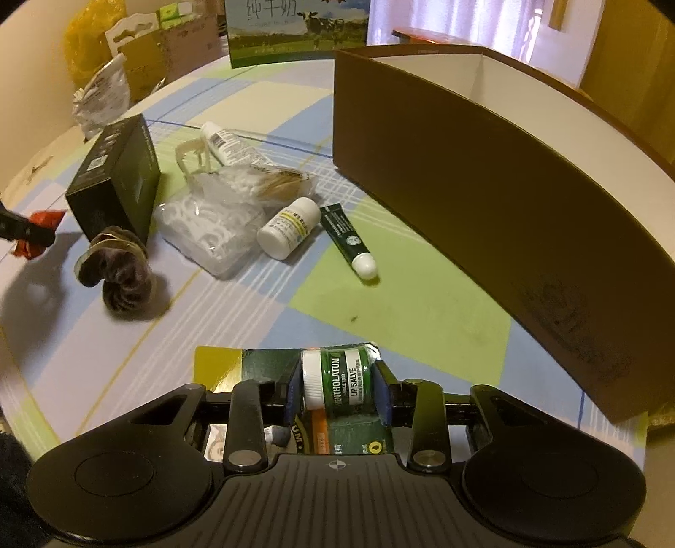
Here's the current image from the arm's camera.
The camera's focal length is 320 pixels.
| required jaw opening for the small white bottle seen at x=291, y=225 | 2.6 centimetres |
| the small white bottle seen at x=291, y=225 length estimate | 5.1 centimetres |
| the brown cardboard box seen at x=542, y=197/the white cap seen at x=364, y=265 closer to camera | The brown cardboard box |
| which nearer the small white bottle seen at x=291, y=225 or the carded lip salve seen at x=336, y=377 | The carded lip salve |
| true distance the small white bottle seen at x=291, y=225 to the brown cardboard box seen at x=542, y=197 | 15.8 centimetres |
